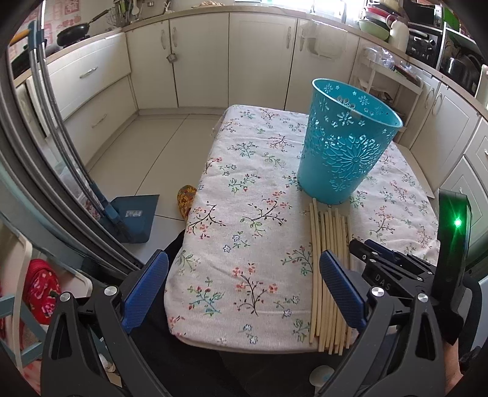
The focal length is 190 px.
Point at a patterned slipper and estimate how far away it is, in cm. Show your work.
Pixel: (187, 192)
Endpoints: (180, 213), (189, 185)
Size in the image = sqrt((189 - 180)^2 + (213 - 185)^2) = 29 px
Real size: about 12.1 cm
Distance from the camera = focal length * real size / size in the image = 190 * 12.1 / 29 = 79.3 cm
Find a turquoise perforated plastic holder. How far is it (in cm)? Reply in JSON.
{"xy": [351, 127], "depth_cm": 16.2}
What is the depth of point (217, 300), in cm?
17.8
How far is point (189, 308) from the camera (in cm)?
16.8
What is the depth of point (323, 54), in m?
0.69
